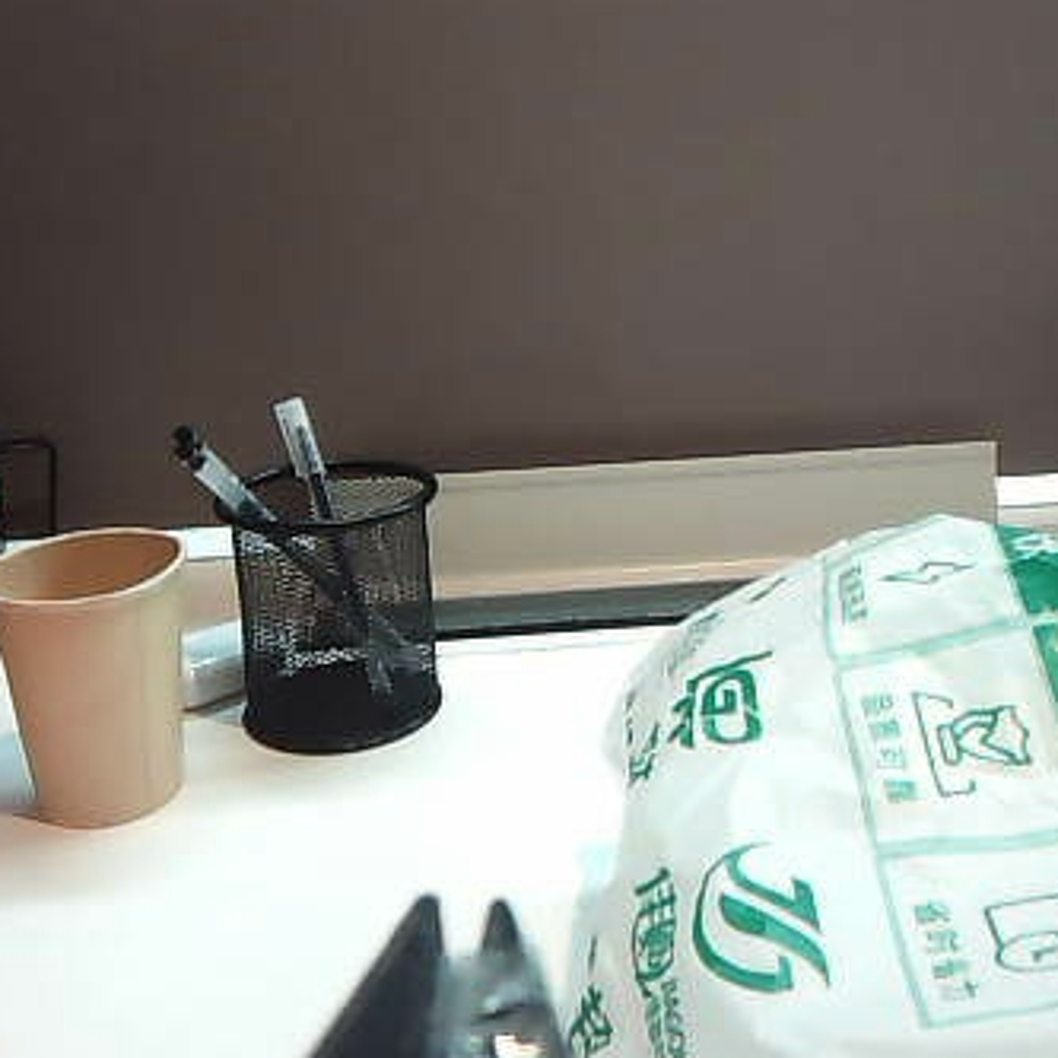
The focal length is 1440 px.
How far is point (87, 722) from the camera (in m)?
0.519
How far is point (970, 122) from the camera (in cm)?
76.9
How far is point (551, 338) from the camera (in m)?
0.780
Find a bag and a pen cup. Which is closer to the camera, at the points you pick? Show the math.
Bag: at (1021, 830), depth ≈ 25.5 cm
Pen cup: at (335, 592), depth ≈ 57.7 cm
Comparison: 25.5 < 57.7
Closer to the camera: bag
